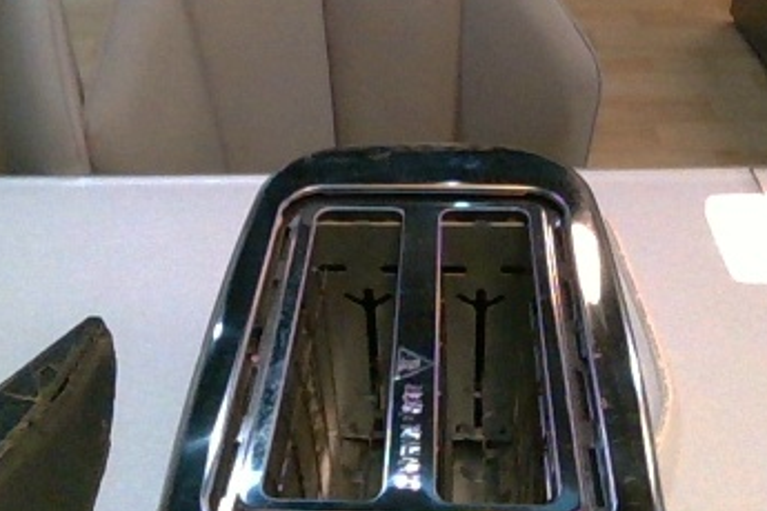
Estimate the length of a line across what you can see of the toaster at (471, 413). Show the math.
True size: about 15.1 cm
Endpoints: (183, 413), (650, 413)
Size in pixels = 650 - 183 = 467 px
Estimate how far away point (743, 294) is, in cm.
60.7
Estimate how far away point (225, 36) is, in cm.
86.0
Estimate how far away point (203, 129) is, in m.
0.86
